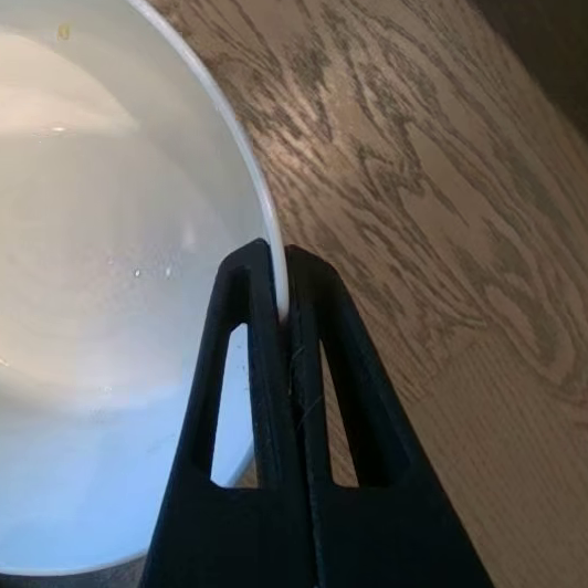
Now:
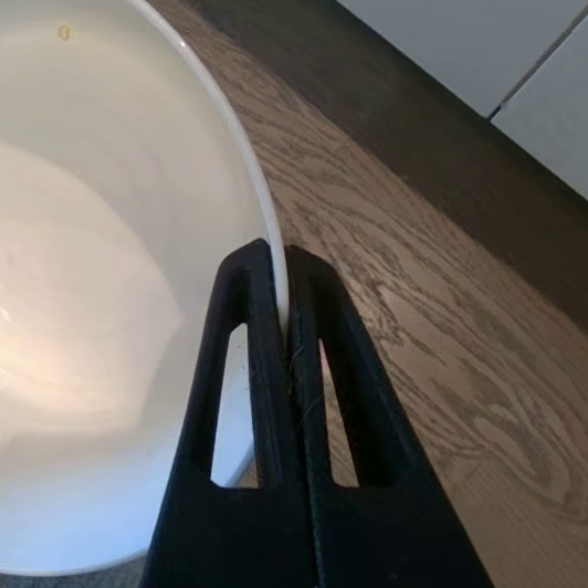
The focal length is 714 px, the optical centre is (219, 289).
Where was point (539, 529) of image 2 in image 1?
[530, 407]
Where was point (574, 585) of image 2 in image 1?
[551, 462]
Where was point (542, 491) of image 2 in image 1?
[542, 369]
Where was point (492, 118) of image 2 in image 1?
out of view
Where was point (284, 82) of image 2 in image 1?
out of view
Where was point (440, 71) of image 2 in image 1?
out of view
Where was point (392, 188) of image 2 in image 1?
out of view
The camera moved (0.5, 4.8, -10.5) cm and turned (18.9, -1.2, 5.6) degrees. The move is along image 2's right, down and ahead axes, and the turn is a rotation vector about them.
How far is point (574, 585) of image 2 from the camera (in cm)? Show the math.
Same point in image 1: (551, 462)
Lens distortion: small
With the camera's turn undone = (551, 462) rotated by (-18.9, 1.2, -5.6) degrees = (649, 705)
Shift in y = 705 - 585 = 120 px
Pixels from centre = 705 - 289 = 416 px
Depth = (focal length × move down - pixels from centre × move ahead) / shift = (714 × 4.8 - 416 × (-10.5)) / 120 = (3427.2 - (-4368)) / 120 = 7795.2 / 120 = 65.0 cm
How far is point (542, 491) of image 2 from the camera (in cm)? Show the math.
Same point in image 1: (542, 369)
Lens distortion: small
With the camera's turn undone = (542, 369) rotated by (-18.9, 1.2, -5.6) degrees = (610, 590)
Shift in y = 590 - 491 = 99 px
Pixels from centre = 590 - 289 = 301 px
Depth = (focal length × move down - pixels from centre × move ahead) / shift = (714 × 4.8 - 301 × (-10.5)) / 99 = (3427.2 - (-3160.5)) / 99 = 6587.7 / 99 = 66.5 cm
